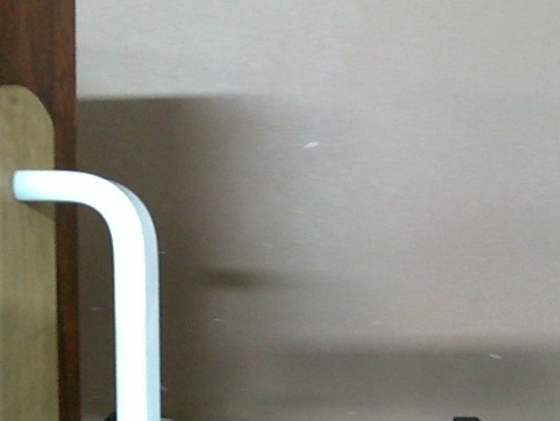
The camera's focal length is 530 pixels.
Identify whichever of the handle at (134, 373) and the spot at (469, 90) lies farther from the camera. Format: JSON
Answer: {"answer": "spot at (469, 90)"}
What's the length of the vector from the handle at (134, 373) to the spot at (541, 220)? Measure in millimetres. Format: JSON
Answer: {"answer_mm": 218}
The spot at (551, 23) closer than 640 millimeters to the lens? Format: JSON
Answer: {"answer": true}
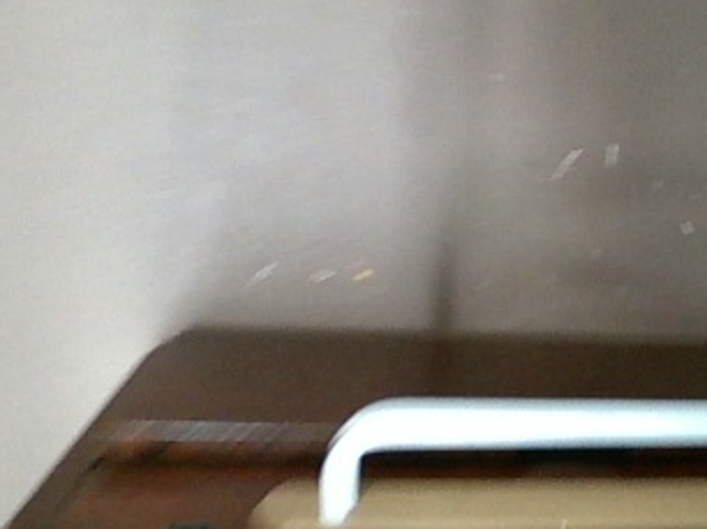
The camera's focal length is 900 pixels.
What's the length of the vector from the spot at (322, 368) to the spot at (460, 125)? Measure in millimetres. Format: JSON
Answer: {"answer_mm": 121}
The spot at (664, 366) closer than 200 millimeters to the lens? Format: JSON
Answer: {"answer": false}
